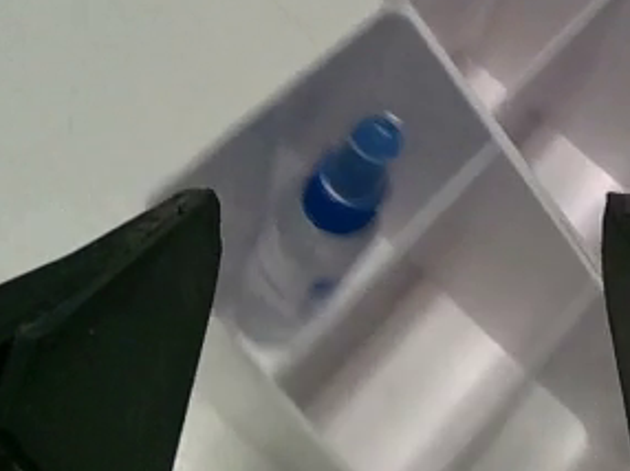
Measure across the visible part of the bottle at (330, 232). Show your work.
Real size ~ 2.8 cm
Opposite edges: (280, 196), (361, 255)
Size in the image = sqrt((361 - 280)**2 + (255 - 196)**2) = 100 px
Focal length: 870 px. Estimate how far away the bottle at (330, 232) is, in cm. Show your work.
Distance from the camera = focal length * real size / size in the image = 870 * 2.8 / 100 = 24.4 cm
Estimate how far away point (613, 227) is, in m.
0.142
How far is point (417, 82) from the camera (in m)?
0.252
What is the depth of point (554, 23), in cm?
35.0
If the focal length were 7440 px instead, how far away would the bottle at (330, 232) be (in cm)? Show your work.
Distance from the camera = focal length * real size / size in the image = 7440 * 2.8 / 100 = 208.3 cm
